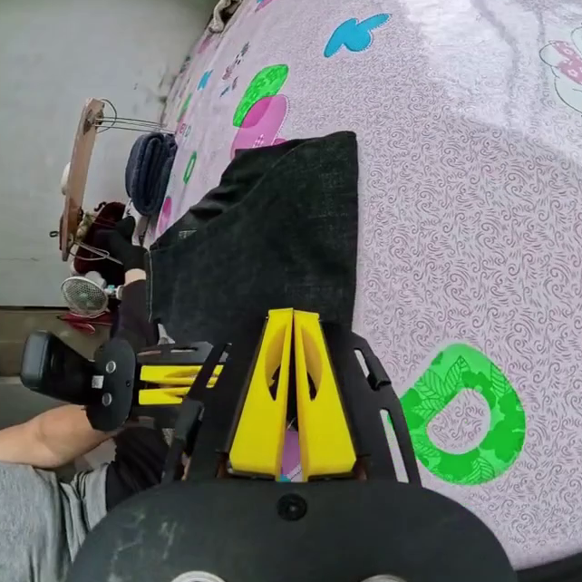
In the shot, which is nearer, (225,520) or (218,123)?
(225,520)

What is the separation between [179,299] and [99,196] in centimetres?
130.2

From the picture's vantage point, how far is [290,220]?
203 mm

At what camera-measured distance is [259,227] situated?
24.4 centimetres

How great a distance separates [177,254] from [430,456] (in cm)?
47.2

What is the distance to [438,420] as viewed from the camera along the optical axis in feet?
0.423

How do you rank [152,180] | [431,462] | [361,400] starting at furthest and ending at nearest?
[152,180]
[431,462]
[361,400]

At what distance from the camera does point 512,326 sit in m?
0.105

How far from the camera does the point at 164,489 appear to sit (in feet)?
0.135

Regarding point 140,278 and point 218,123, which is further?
point 140,278

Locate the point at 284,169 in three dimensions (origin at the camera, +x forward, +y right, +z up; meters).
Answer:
(0.200, -0.006, 0.101)

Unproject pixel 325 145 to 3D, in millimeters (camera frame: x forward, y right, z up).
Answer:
(184, 27, 115)

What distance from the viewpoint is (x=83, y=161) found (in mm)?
763

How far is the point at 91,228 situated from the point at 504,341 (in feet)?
5.364

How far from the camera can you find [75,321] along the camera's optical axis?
4.811 feet

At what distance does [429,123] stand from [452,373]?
0.169 meters

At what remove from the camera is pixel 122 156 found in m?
1.139

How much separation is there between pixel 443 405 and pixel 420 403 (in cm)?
1.6

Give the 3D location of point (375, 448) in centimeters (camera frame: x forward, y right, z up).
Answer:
(5.9, 2.3, -4.2)

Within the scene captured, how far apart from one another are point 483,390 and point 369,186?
6.30 inches

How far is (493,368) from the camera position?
11.0 cm

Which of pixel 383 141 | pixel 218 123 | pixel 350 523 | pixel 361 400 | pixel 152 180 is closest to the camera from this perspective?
pixel 350 523

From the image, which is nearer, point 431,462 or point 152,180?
point 431,462
